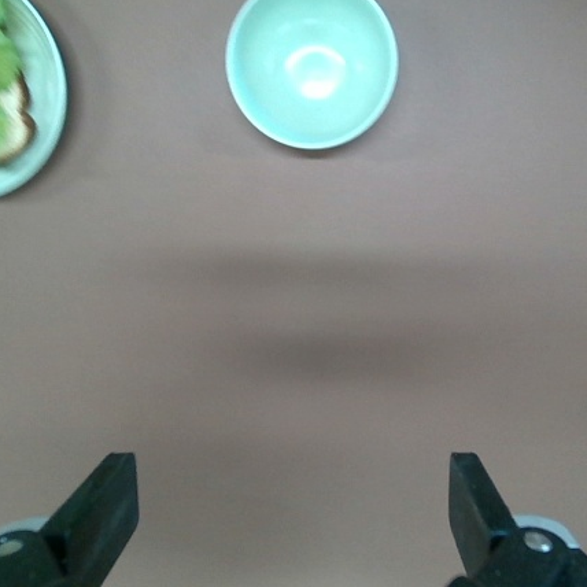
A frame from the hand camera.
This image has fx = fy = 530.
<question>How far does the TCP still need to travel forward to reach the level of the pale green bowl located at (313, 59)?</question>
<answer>317 millimeters</answer>
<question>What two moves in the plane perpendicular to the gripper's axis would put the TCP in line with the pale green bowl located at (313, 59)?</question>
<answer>left 3 millimeters, then up 213 millimeters</answer>
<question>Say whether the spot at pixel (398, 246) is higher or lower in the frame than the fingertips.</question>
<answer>higher</answer>
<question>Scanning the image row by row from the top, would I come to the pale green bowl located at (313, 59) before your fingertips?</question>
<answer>yes</answer>
